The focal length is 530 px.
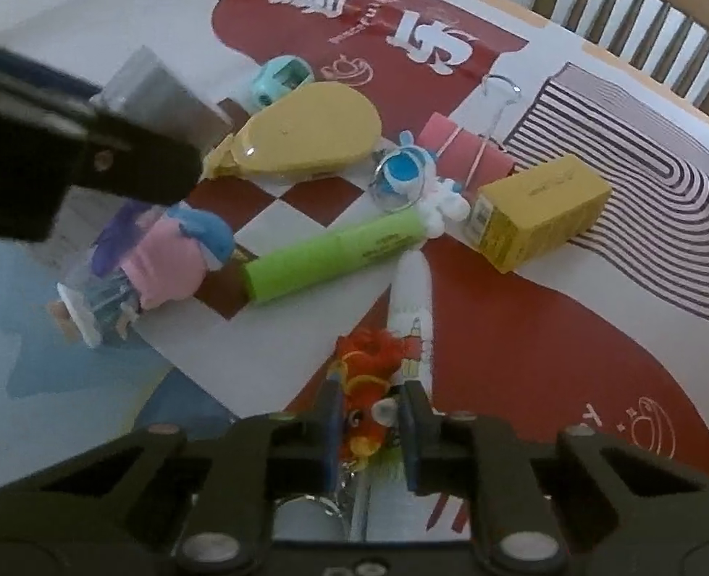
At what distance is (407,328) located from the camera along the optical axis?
19.9cm

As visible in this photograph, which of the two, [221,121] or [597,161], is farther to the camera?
[597,161]

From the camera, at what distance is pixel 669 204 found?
0.966ft

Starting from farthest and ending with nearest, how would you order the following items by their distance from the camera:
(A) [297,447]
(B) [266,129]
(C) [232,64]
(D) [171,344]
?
(C) [232,64] > (B) [266,129] > (D) [171,344] > (A) [297,447]

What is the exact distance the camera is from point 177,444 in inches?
3.32

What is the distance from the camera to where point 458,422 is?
10.0cm

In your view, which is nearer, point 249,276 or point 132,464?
point 132,464

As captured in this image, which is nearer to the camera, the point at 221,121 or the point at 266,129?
the point at 221,121

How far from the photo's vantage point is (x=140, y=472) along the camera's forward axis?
74 millimetres

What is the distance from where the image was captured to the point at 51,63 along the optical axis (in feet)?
0.944

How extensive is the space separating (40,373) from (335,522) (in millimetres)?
121

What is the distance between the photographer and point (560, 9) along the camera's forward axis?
3.005 feet

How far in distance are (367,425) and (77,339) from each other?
0.117 metres

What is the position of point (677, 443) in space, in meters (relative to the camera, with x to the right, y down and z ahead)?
(0.142, 0.071, 0.202)

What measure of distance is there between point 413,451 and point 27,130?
8.8 cm

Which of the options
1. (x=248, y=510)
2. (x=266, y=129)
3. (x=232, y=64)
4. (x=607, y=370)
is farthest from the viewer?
(x=232, y=64)

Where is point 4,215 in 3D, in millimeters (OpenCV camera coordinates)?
(-52, -10, 67)

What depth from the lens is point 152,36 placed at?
1.039 ft

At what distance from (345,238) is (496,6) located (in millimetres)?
351

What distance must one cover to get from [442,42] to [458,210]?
0.170 metres

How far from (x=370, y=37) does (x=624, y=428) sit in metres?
0.296

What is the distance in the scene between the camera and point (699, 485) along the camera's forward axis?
66mm

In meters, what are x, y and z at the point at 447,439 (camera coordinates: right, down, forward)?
(0.018, 0.029, 0.101)
